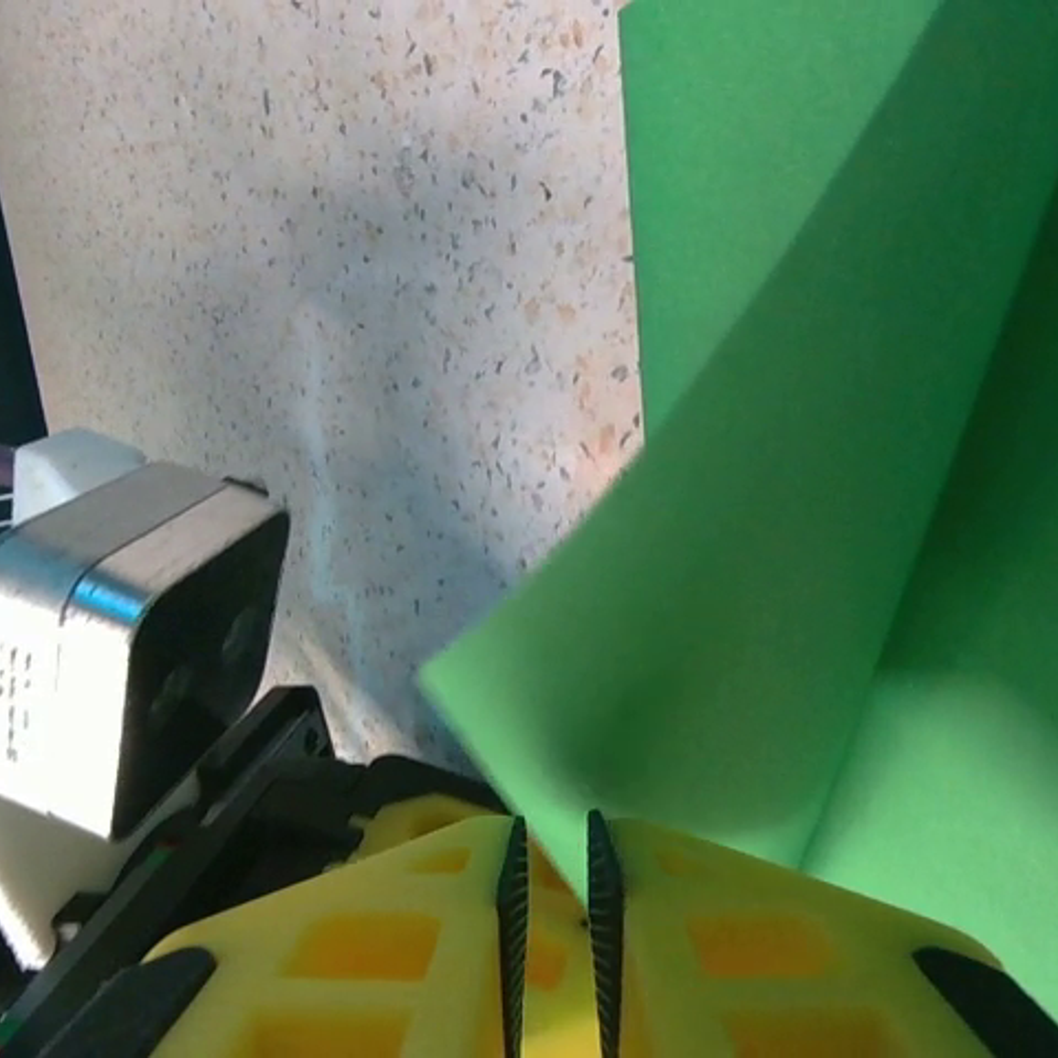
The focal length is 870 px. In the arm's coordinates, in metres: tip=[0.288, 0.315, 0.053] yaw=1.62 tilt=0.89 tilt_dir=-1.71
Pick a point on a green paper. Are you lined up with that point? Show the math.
Green paper: at (671, 677)
Going straight down, the gripper lands at: (807, 720)
Gap right in the picture ≈ 0.005 m (measured in the arm's xy plane; from this camera angle, the point appears left of the landing spot)
Gap up in the picture ≈ 0.020 m
Picture right, in the arm's axes = (cos(yaw), sin(yaw)) = (cos(1.62), sin(1.62)) = (-0.049, 0.999)
Picture up, in the arm's axes = (-sin(yaw), cos(yaw)) = (-0.999, -0.049)
Move = gap right · picture right + gap up · picture up = 0.005 · (-0.049, 0.999) + 0.020 · (-0.999, -0.049) = (-0.020, 0.004) m
Goal = tip + move = (0.288, 0.315) + (-0.020, 0.004) = (0.268, 0.319) m
Length of the move = √((-0.020)² + 0.004²) = 0.02040 m
Lined up (within 0.02 m)? 0.02040 ≥ 0.02, so no
